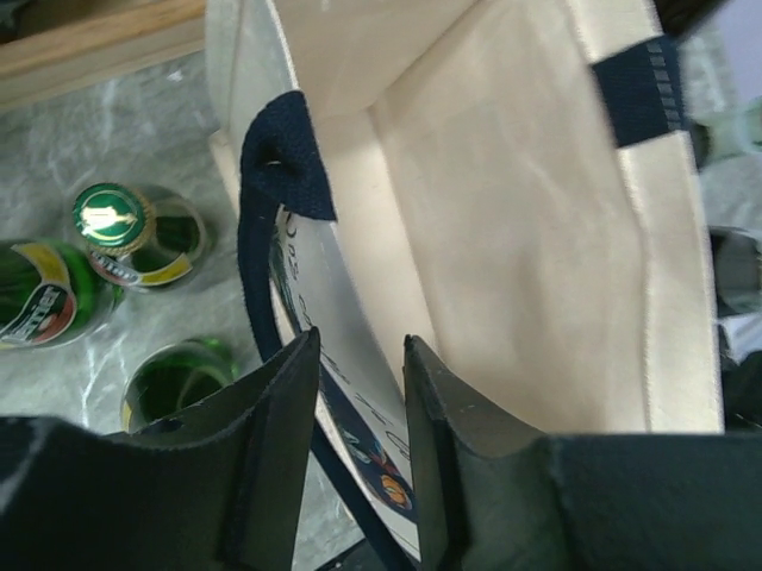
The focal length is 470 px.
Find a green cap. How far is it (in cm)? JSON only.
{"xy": [112, 214], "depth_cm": 17.7}
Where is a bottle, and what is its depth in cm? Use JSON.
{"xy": [56, 300], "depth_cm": 23.1}
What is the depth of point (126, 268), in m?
0.23
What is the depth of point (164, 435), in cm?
6.8
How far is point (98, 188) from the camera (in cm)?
17.7
